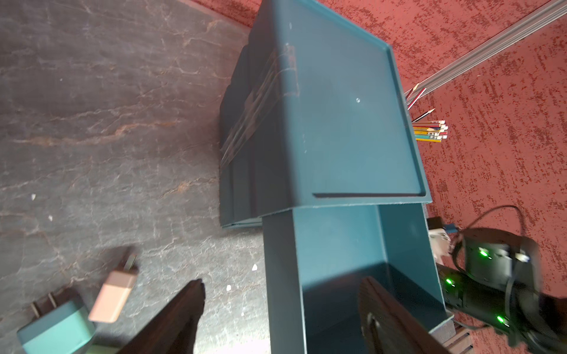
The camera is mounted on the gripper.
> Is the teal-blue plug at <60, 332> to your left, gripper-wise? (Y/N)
Y.
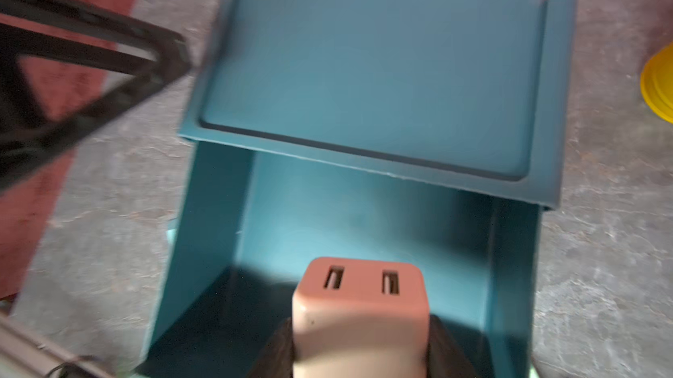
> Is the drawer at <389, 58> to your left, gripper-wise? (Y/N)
N.
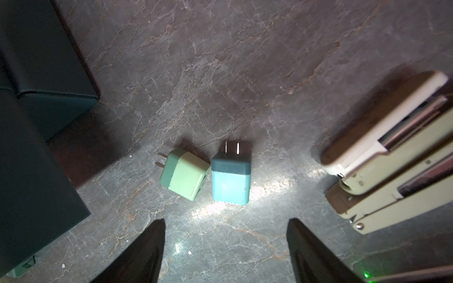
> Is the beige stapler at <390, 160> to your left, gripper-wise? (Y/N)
N.
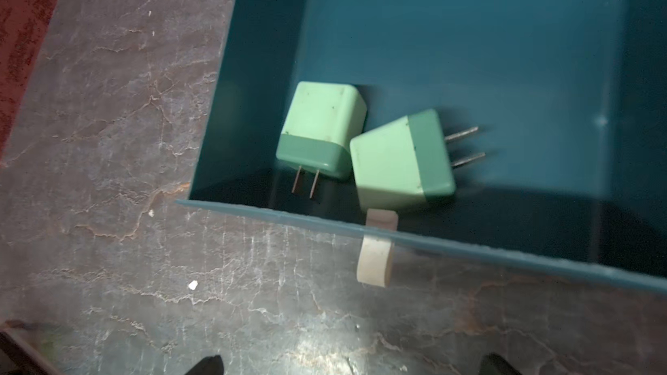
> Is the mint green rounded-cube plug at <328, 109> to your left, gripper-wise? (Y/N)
Y.
